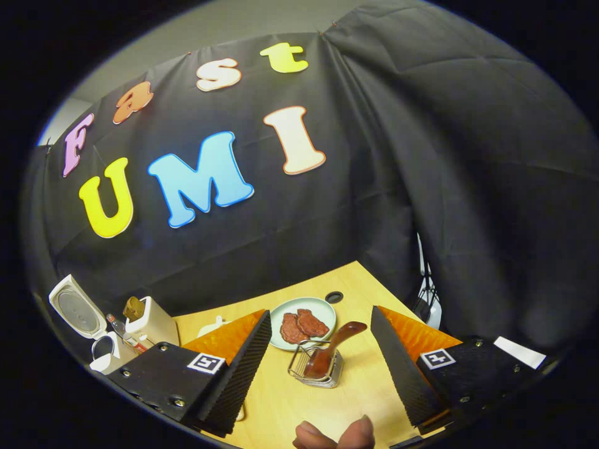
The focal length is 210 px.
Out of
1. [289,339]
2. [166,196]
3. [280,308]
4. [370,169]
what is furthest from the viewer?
[370,169]

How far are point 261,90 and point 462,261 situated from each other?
1015 millimetres

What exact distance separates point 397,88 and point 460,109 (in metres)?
0.257

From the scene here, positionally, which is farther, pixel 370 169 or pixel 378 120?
pixel 370 169

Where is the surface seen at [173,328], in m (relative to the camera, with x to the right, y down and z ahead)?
(-0.474, 0.423, 0.530)

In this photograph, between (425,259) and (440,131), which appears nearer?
(440,131)

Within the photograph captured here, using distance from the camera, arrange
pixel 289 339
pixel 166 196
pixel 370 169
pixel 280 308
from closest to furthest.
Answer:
pixel 289 339 < pixel 280 308 < pixel 166 196 < pixel 370 169

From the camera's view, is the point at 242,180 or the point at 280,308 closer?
the point at 280,308

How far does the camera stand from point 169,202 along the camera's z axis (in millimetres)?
630

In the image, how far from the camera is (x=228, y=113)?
0.615 meters

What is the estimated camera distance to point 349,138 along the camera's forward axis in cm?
70.5

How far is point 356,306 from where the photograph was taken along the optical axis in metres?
0.483

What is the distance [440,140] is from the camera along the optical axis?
0.452 metres

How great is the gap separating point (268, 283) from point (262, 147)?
59.2 centimetres

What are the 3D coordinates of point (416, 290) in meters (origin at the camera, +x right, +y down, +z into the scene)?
(0.554, 0.363, 0.795)

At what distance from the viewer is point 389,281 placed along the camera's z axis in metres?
0.772

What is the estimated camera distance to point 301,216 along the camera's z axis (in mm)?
743

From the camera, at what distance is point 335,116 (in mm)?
688

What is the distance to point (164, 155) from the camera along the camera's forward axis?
58.4 cm

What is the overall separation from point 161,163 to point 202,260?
452mm

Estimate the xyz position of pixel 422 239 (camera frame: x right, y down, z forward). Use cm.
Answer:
(44.1, 6.2, 62.7)

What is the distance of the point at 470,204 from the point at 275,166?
670mm

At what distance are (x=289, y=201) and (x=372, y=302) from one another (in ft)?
1.564
